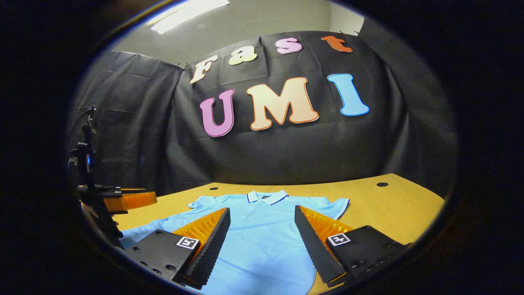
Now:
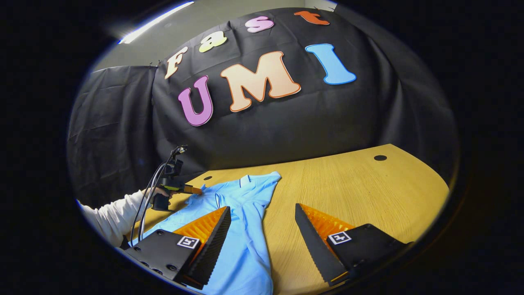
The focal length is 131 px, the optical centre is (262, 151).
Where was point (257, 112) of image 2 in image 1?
[275, 134]
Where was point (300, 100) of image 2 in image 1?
[316, 128]
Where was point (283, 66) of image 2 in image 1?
[306, 93]
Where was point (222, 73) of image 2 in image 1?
[247, 90]
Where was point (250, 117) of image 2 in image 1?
[267, 138]
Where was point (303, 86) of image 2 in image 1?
[321, 115]
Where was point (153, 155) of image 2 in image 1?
[161, 156]
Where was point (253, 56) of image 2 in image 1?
[279, 79]
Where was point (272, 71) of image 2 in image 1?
[295, 96]
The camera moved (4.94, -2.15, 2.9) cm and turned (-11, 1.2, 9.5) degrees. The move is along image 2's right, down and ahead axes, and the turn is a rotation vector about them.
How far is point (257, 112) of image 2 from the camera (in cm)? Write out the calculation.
Same point in image 1: (275, 134)
Lens distortion: too large to triangulate
Depth by eye ≈ 61.4 cm
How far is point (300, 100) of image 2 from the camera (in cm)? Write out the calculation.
Same point in image 1: (316, 128)
Lens distortion: too large to triangulate
Depth by eye ≈ 53.0 cm
